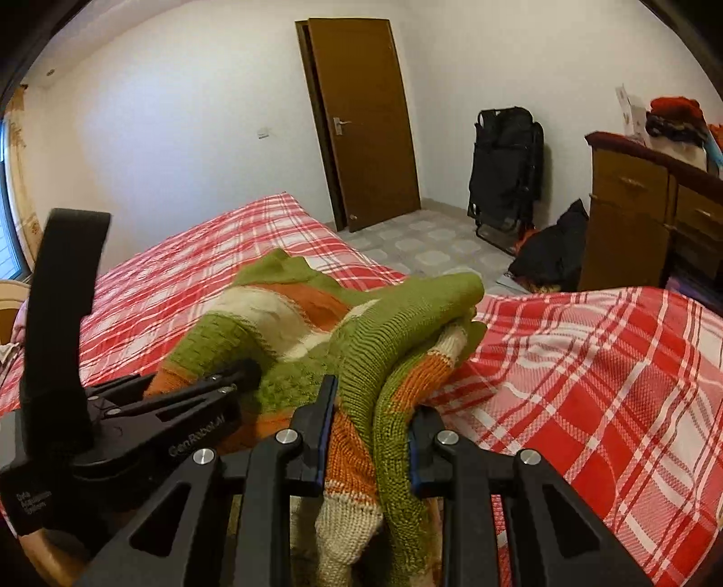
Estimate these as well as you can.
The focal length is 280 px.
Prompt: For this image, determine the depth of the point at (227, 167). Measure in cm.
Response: Measured from the camera, the point at (227, 167) is 178.3 cm away.

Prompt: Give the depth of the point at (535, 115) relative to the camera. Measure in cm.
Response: As far as I can tell, the point at (535, 115) is 106.9 cm from the camera.

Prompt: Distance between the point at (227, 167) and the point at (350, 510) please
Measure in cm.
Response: The 3D distance between the point at (227, 167) and the point at (350, 510) comes to 234.9 cm.

